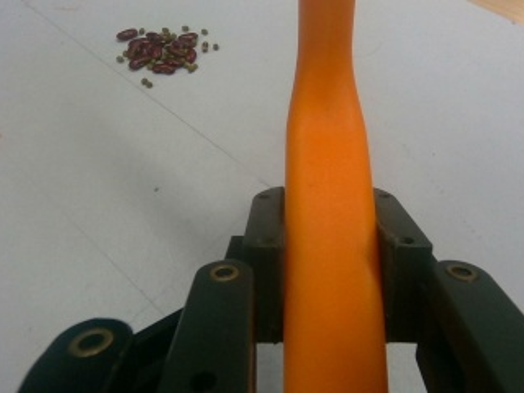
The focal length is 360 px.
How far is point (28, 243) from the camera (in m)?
0.19
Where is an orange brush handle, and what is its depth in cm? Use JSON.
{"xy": [334, 313], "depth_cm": 7.7}
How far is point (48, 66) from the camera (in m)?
0.26
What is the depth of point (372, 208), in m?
0.09
